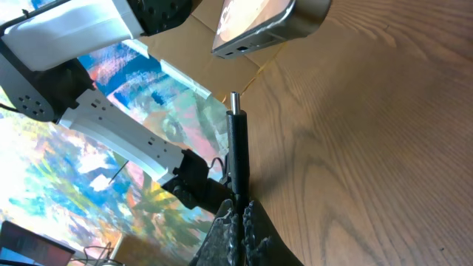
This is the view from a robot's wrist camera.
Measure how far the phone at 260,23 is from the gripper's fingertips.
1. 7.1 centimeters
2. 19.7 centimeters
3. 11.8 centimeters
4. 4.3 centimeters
1

